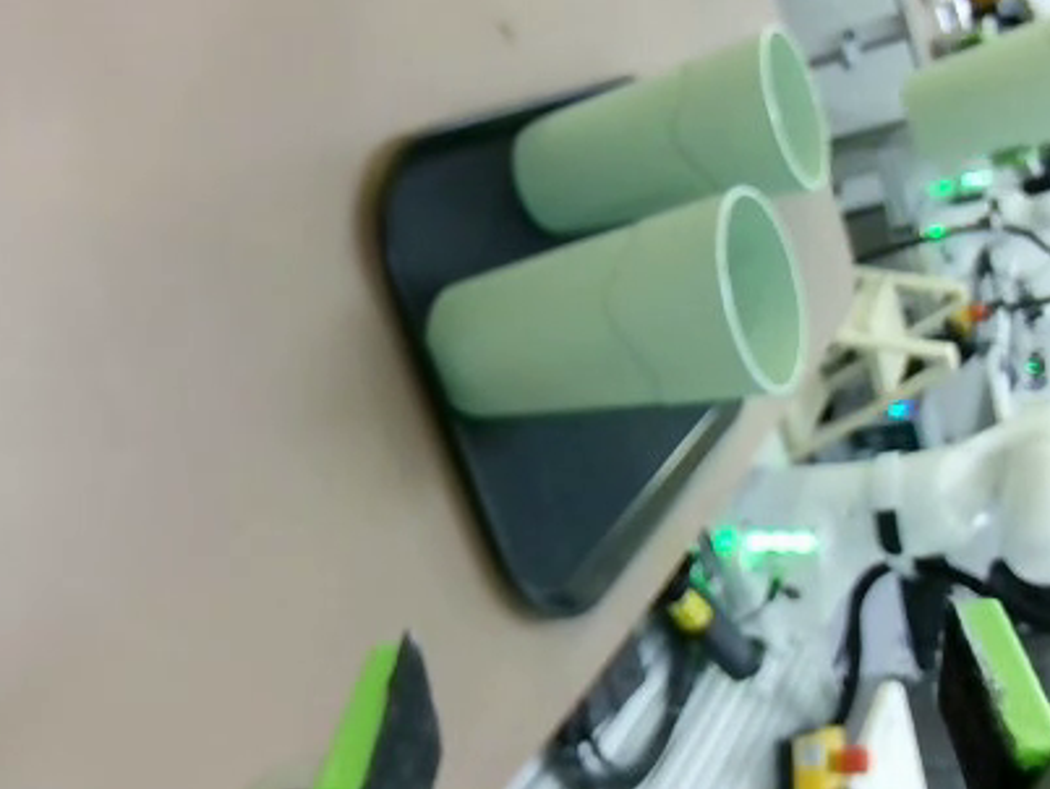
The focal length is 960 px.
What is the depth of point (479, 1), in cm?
53.4
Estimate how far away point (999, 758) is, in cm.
10.3
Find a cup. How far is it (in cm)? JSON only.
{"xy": [696, 129], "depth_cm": 46.4}
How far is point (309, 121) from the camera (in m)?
0.404
